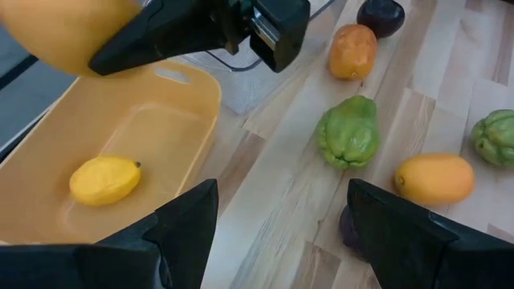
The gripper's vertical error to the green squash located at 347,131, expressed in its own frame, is 2 cm down.
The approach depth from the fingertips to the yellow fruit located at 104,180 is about 12 cm.
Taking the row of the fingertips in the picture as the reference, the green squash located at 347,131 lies above it.
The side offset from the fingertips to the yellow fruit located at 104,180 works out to 16 cm left.
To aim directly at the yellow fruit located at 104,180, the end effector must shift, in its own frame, down.
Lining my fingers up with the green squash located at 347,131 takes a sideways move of 8 cm right.
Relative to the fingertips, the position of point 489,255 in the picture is lower.
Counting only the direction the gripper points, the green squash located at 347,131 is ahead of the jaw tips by 16 cm.
